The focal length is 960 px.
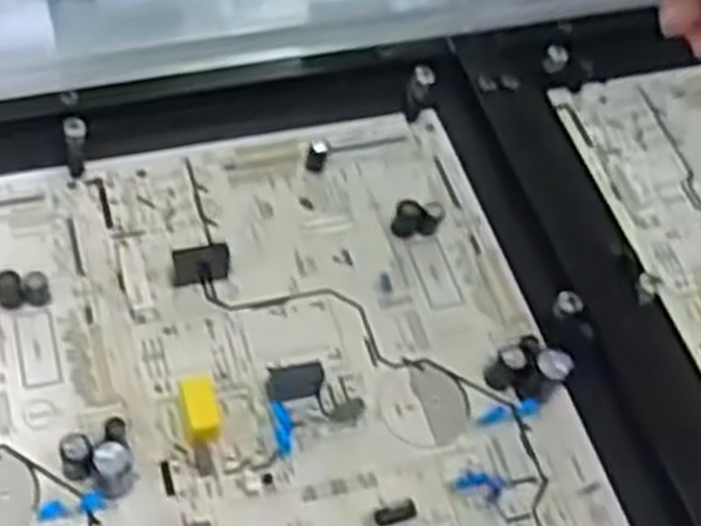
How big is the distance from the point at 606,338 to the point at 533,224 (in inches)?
1.99

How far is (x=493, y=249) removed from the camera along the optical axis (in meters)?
0.370

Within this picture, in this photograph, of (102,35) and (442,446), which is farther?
(102,35)

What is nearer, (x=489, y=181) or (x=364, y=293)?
(x=364, y=293)

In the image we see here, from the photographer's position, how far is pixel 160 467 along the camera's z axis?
304 mm

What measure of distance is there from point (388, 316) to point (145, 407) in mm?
92

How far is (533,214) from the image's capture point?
37.5cm

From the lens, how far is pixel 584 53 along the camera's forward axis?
1.356 ft

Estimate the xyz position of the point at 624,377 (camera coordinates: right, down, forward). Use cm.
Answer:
(9.2, 3.9, 34.7)

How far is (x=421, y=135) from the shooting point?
39.5cm

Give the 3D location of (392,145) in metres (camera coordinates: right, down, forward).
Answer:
(0.016, -0.046, 0.389)

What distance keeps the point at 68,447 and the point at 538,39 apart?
0.256 meters

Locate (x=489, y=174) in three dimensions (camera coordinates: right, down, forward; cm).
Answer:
(5.3, -3.4, 38.8)

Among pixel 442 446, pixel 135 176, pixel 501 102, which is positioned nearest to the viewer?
pixel 442 446

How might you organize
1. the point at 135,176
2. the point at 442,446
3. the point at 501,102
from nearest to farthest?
the point at 442,446
the point at 135,176
the point at 501,102

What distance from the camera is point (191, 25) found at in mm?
394

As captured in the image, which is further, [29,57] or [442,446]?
[29,57]

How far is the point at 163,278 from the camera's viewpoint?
1.114 feet

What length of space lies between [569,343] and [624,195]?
0.251ft

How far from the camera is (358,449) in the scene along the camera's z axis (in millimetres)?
320

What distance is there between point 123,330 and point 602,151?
20.5cm

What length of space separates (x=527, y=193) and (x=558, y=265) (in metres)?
0.033

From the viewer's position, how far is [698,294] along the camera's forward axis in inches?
14.78
